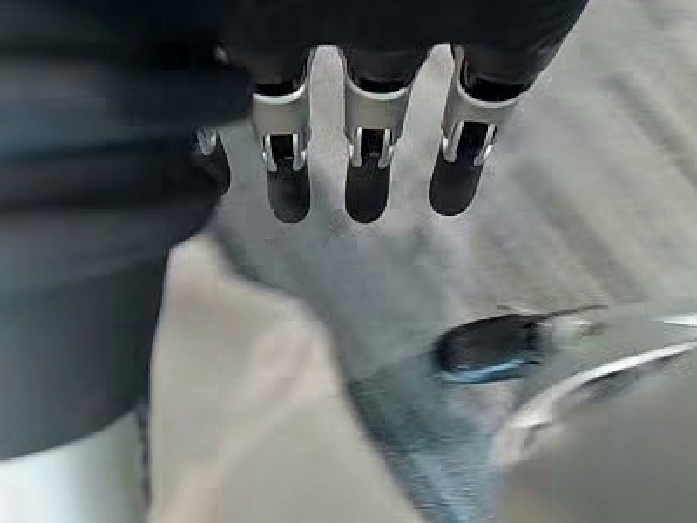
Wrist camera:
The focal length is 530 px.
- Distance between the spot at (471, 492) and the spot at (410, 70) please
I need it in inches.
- Just about 19.5 inches.
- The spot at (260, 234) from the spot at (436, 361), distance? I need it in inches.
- roughly 9.2 inches
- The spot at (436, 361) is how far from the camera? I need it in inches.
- Roughly 21.6 inches.
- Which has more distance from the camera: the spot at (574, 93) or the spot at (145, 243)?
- The spot at (574, 93), I'd say.
